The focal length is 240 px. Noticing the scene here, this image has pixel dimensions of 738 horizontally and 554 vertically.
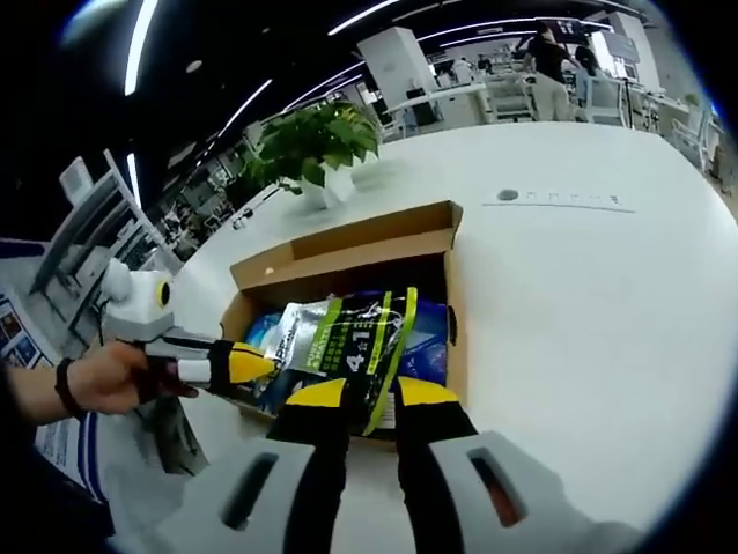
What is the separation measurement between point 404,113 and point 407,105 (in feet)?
2.69

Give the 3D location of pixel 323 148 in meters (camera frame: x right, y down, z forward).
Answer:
(-0.107, -0.300, 0.507)

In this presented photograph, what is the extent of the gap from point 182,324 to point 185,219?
197.88 inches

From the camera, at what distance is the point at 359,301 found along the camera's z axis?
21.7cm

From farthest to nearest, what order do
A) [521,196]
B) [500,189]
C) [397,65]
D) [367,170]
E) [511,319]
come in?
[397,65] → [367,170] → [500,189] → [521,196] → [511,319]

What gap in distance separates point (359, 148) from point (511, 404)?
603 millimetres

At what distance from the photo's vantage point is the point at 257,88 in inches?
145.20

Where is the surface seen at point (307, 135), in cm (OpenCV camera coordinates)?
(-14.2, -32.3, 47.8)

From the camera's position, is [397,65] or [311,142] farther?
[397,65]

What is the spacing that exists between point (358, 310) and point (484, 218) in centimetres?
26.2

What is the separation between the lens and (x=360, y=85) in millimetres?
4289

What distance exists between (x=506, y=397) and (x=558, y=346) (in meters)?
0.07

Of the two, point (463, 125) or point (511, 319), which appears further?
point (463, 125)

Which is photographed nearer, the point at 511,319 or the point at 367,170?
the point at 511,319

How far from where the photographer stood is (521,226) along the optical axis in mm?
296

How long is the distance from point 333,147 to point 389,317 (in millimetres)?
478

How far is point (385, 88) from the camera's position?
13.359ft

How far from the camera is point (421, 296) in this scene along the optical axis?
22.7 centimetres

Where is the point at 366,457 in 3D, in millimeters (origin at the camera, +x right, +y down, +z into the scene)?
(-3, 165, 178)

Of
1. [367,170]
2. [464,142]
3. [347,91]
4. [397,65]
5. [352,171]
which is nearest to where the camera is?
[464,142]

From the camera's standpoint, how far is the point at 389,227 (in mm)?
365

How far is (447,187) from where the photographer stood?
1.509ft

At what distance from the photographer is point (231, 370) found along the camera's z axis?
184 mm
